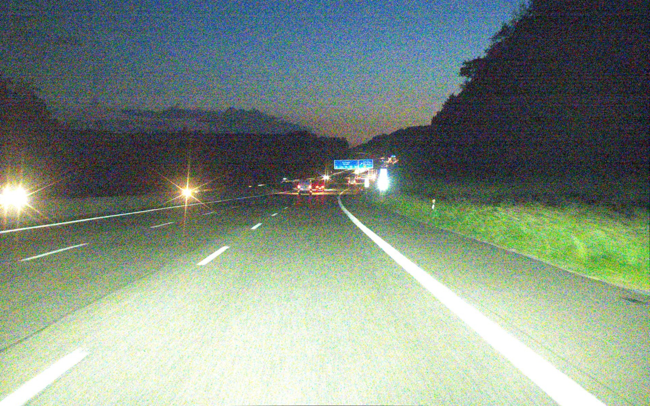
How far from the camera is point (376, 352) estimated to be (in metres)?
10.7

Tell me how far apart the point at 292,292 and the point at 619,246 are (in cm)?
687

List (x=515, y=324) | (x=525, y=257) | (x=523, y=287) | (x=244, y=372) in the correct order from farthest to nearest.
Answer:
(x=525, y=257) > (x=523, y=287) > (x=515, y=324) > (x=244, y=372)

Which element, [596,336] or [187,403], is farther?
[596,336]

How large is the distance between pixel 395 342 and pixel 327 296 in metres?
4.48

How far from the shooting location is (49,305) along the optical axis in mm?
14359

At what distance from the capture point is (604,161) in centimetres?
4980

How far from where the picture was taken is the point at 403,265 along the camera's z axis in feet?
72.0

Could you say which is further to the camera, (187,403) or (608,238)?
(608,238)

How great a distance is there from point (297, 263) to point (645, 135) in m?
32.1

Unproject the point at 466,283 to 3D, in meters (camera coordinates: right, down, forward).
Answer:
(2.26, 1.32, 18.31)

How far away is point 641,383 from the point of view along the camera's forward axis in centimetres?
912

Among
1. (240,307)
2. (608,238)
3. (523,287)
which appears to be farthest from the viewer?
(608,238)

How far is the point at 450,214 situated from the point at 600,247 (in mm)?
25204

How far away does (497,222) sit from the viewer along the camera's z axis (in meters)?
34.0

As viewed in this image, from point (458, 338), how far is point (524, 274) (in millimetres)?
8739

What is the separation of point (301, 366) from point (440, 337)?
2.44 m

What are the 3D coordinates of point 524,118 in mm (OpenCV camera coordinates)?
(11962, -4759, 68872)

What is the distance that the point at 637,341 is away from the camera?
1167cm

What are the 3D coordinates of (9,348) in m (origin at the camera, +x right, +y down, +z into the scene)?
(-2.90, 1.38, 10.75)

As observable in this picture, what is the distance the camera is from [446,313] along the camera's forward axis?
1402cm

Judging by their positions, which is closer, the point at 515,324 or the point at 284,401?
the point at 284,401

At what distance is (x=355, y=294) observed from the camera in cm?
1623
